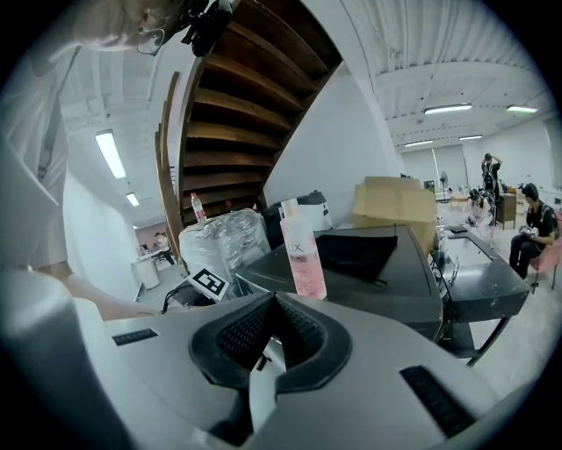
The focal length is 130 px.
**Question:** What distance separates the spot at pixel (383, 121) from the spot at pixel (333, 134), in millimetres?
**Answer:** 786 millimetres.

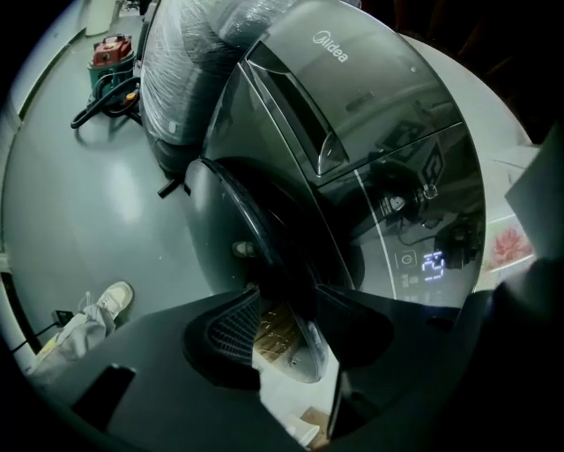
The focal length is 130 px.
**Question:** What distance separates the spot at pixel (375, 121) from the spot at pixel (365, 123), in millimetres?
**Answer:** 8 millimetres.

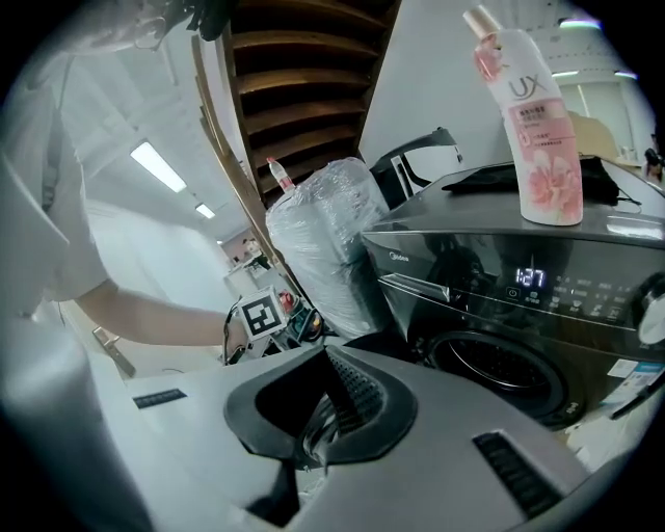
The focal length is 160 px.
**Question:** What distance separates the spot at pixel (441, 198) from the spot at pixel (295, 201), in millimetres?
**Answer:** 512 millimetres.

